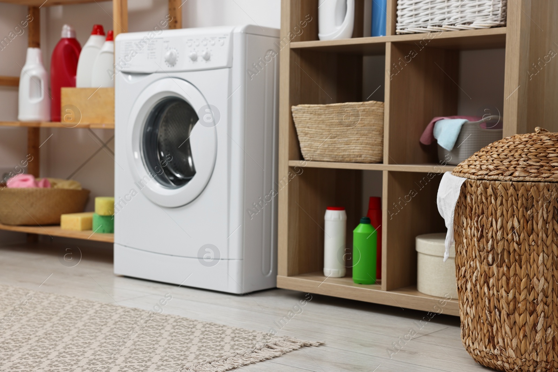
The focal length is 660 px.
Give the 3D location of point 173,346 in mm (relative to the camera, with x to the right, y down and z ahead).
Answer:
(-248, 378, 1548)

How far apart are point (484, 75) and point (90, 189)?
1.97m

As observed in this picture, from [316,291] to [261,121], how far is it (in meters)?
0.58

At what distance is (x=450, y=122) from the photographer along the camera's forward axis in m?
1.82

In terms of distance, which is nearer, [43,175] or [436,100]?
[436,100]

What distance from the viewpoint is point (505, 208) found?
1.33 metres

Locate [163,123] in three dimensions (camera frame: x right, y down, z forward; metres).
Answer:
(-0.41, -0.22, 2.34)

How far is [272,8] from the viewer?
2600mm

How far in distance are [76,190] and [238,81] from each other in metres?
1.25

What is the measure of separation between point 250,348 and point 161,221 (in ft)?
2.84

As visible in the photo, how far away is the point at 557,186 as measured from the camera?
1.28m

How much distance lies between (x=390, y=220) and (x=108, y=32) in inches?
60.3

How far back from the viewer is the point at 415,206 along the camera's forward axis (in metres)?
2.00

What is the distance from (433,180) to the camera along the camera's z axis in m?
2.06

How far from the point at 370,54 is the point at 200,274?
96 cm

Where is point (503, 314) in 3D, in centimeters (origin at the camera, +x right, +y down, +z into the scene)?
(46, 27, 135)

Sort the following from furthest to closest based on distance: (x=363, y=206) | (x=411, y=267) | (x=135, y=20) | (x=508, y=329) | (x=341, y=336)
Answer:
(x=135, y=20)
(x=363, y=206)
(x=411, y=267)
(x=341, y=336)
(x=508, y=329)

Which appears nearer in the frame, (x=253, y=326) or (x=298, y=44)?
(x=253, y=326)

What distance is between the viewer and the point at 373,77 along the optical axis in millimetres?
2363

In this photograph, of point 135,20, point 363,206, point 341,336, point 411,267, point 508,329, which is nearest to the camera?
point 508,329

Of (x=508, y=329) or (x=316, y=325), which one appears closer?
(x=508, y=329)

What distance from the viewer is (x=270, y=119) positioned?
2191mm

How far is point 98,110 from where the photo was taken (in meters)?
2.59
